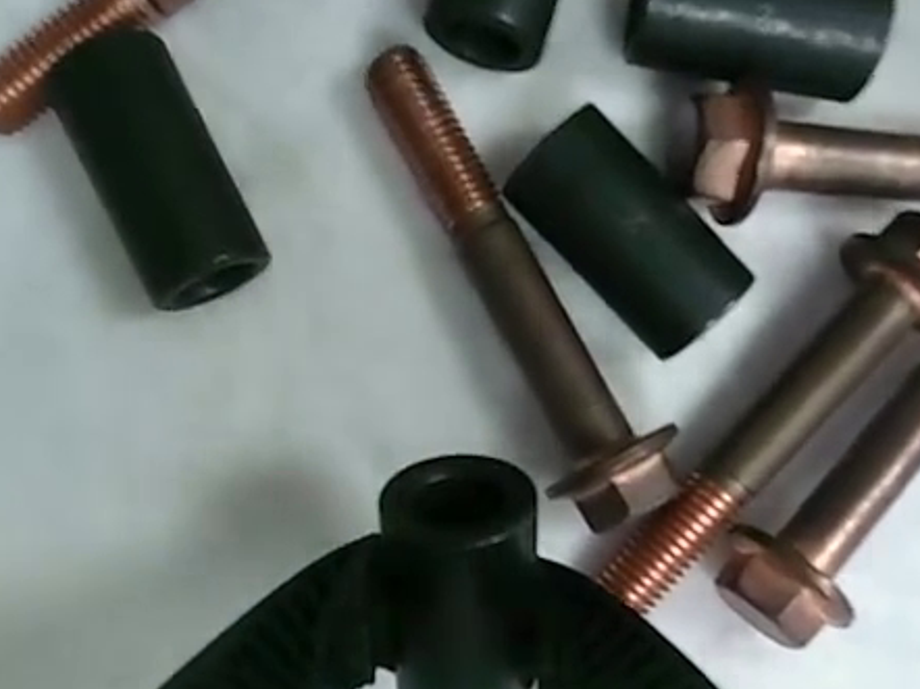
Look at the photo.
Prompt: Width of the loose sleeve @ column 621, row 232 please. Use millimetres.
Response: 17 mm

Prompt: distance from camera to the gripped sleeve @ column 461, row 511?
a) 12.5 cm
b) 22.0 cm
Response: a) 12.5 cm

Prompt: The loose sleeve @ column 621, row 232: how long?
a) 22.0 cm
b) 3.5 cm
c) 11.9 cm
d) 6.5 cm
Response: b) 3.5 cm

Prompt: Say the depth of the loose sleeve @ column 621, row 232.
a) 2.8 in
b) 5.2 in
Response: b) 5.2 in

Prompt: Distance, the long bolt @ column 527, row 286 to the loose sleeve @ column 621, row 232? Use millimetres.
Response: 16 mm

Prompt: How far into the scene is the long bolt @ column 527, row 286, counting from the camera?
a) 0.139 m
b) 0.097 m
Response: a) 0.139 m

